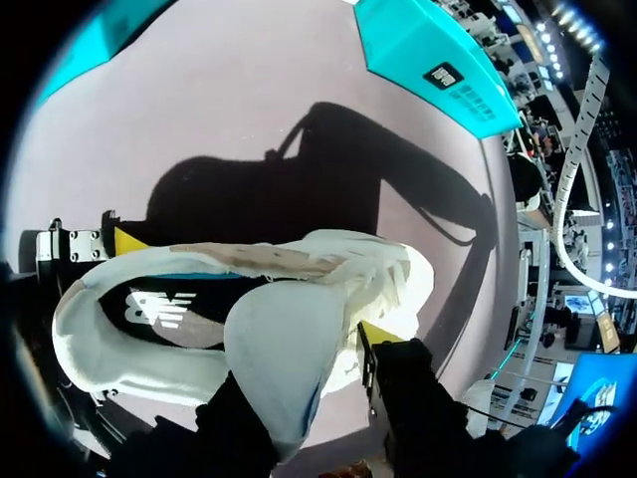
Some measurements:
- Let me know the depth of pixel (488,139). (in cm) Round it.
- Approx. 43 centimeters
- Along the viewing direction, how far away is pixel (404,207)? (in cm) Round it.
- Approx. 25 centimeters
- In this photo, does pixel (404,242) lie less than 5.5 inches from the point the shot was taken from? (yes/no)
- No
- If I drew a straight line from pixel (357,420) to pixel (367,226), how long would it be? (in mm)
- Approx. 261 millimeters
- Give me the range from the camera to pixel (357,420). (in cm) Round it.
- Approx. 21 centimeters
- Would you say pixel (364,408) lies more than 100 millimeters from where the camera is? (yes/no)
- Yes
